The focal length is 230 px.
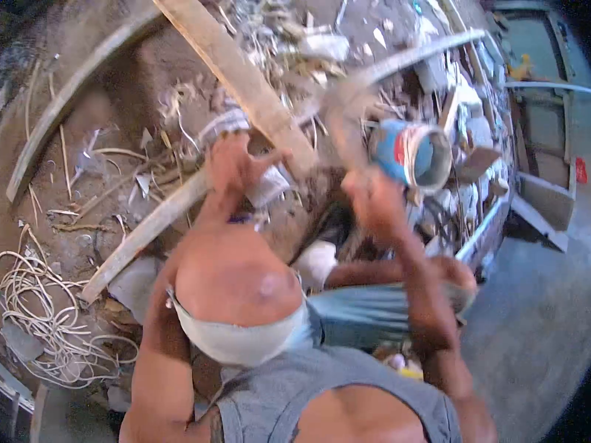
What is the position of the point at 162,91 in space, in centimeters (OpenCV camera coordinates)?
(-30.9, -31.0, 40.2)

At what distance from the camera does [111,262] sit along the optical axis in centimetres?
38.7

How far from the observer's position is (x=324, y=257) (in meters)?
0.602

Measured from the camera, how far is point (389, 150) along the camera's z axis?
556 mm

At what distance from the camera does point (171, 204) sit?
407 mm

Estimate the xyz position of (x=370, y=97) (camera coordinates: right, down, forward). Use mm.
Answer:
(236, -375, 590)

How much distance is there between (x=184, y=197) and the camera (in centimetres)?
41.4

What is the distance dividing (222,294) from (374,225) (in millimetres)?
257

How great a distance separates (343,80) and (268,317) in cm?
62.6

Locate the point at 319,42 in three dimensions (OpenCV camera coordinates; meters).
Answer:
(0.079, -0.484, 0.469)

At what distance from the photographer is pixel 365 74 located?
21.37 inches

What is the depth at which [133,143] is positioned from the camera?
16.05 inches

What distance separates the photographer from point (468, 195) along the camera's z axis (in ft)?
2.850

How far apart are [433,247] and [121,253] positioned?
1.071 m

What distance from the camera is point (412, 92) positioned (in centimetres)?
62.2

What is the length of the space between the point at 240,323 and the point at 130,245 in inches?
15.49
